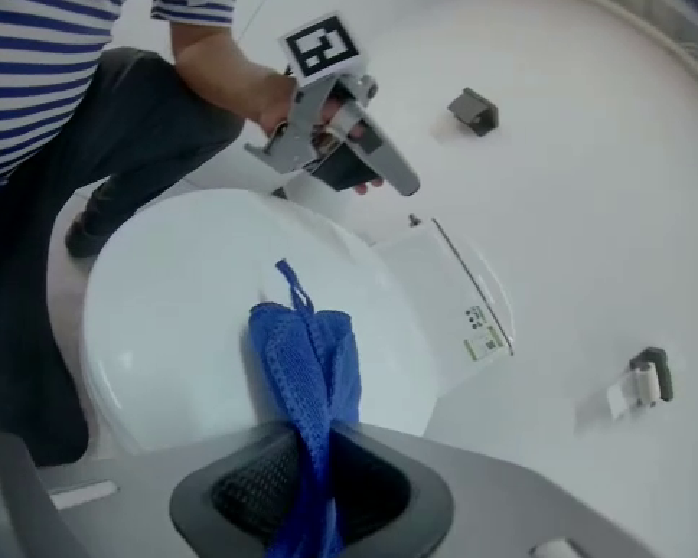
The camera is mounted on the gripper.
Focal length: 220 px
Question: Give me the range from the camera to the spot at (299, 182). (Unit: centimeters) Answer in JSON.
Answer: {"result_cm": 129.2}

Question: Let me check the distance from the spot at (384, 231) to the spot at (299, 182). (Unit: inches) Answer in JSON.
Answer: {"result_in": 27.0}

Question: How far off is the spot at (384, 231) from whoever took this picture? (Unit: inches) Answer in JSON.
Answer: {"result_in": 37.8}

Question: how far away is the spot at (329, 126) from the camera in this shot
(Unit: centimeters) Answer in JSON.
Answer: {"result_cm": 19.3}

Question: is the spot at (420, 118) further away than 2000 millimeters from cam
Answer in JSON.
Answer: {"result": false}

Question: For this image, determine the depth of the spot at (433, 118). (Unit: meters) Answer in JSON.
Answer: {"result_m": 0.903}

